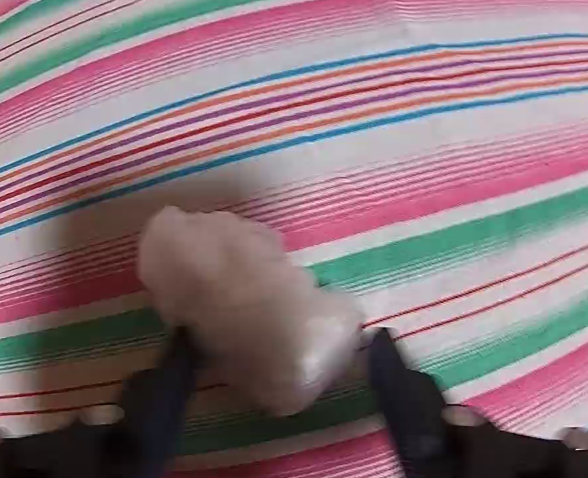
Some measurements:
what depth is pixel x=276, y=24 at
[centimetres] 16.1
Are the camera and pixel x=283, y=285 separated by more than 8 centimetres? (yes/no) Yes
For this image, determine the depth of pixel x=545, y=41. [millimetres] 158
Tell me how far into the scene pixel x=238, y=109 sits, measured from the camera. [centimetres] 15.4
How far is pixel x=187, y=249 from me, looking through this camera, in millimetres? 120
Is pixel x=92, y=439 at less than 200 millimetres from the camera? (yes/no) Yes
